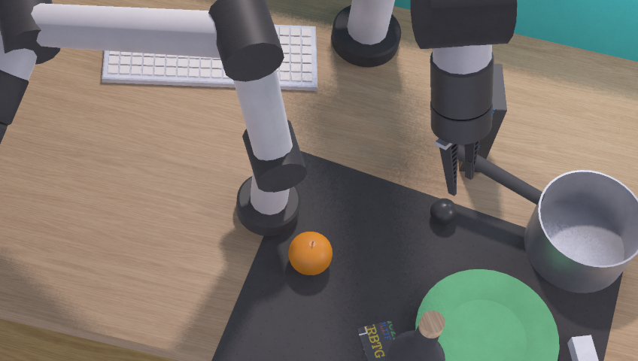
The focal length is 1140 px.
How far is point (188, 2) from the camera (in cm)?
200.4
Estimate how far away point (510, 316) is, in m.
1.750
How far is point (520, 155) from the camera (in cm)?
191.0
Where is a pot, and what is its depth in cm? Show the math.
Position in the image: (575, 226)
Edges: (546, 279), (561, 174)
Span in the image = √((561 - 546)² + (279 - 174)²) = 106 px
Actual span ≈ 16.6 cm
Distance = focal length · actual span / span in the image = 1140 · 16.6 / 106 = 178.5 cm
